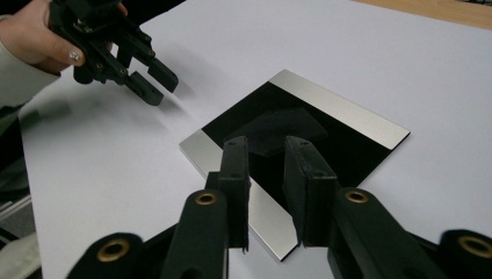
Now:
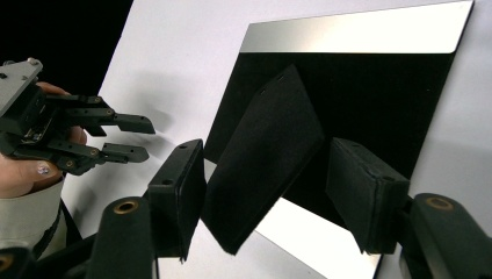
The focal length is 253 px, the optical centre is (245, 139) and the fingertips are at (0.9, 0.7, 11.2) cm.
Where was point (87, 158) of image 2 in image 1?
[113, 72]
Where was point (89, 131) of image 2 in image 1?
[118, 55]
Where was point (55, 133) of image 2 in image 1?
[99, 36]
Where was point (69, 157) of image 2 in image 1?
[99, 61]
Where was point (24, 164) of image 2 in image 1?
[62, 41]
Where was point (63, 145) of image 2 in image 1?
[101, 50]
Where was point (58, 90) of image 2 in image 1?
[124, 10]
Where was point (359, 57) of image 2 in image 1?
[344, 126]
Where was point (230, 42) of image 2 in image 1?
[263, 71]
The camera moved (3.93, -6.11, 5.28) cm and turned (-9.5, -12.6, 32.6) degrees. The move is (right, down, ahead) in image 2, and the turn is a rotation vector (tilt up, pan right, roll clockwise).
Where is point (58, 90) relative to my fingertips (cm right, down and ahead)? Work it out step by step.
Match in image 1: (124, 10)
Lens distortion: small
Corrected for the turn = (124, 10) rotated by (9.5, 12.6, -32.6) degrees = (120, 43)
Parallax in x = 120 − 58 = 62 px
Pixels from centre = 120 − 245 = -125 px
Depth = (focal length × move right − pixels from centre × move ahead) ÷ parallax = (253 × 3.93 − (-125) × 5.28) ÷ 62 = (994.29 − (-660)) ÷ 62 = 1654.29 ÷ 62 = 26.7 cm
Right of the camera ≈ -20.0 cm
Down from the camera ≈ -5.2 cm
From the fingertips = (right, down, depth) − fingertips = (-20.0, -5.2, 26.7) − (0.9, 0.7, 11.2) = (-20.9, -5.9, 15.5) cm
Would closing now pinch that exact spot? no
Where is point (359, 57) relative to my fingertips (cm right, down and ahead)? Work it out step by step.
Match in image 1: (344, 126)
Lens distortion: small
Corrected for the turn = (344, 126) rotated by (9.5, 12.6, -32.6) degrees = (378, 4)
Parallax in y = 4 − 57 = -53 px
Pixels from centre = 4 − 139 = -135 px
Depth = (focal length × move down − pixels from centre × move ahead) ÷ parallax = (253 × (-6.11) − (-135) × 5.28) ÷ (-53) = (-1545.83 − (-712.8)) ÷ (-53) = -833.03 ÷ (-53) = 15.7 cm
Right of the camera = (x − centre x) × depth ÷ focal length = (359 − 245) × 15.7 ÷ 253 = 7.1 cm
Down from the camera = (y − centre y) × depth ÷ focal length = (57 − 139) × 15.7 ÷ 253 = -5.1 cm
From the fingertips = (right, down, depth) − fingertips = (7.1, -5.1, 15.7) − (0.9, 0.7, 11.2) = (6.2, -5.8, 4.5) cm
Would closing now pinch that exact spot? no
